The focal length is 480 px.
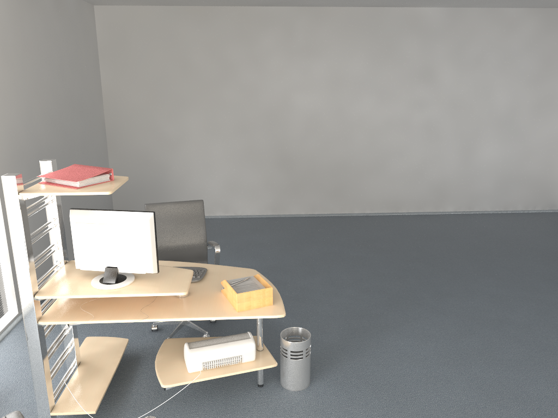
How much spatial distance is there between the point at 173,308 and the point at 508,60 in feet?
20.7

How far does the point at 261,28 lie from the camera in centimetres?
666

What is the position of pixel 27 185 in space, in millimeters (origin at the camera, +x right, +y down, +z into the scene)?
(-2324, -214, 4466)

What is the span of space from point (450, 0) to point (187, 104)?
12.3 feet

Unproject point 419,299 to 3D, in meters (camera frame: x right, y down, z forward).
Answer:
(1.34, 0.87, 4.61)

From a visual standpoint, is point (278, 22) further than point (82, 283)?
Yes

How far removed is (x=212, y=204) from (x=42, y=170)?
4354 mm

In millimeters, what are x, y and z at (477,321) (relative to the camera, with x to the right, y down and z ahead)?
(1726, 978, 4200)

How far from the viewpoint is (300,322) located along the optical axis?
4187mm

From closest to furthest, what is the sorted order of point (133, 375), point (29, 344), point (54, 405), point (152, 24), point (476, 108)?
point (29, 344), point (54, 405), point (133, 375), point (152, 24), point (476, 108)

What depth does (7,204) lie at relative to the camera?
2521 mm

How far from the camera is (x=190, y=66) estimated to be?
6742 mm

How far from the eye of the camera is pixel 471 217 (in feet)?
23.9

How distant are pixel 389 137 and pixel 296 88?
156cm

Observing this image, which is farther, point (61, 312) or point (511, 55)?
point (511, 55)

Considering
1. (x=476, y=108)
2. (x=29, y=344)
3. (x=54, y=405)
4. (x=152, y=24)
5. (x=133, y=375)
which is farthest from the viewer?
(x=476, y=108)

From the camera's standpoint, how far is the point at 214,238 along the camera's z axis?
20.9 ft

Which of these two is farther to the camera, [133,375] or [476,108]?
[476,108]

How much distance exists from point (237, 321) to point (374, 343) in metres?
1.18

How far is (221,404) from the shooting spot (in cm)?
314

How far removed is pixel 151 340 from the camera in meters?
3.90

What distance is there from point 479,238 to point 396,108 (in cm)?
219

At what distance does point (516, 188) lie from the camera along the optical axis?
7.49m
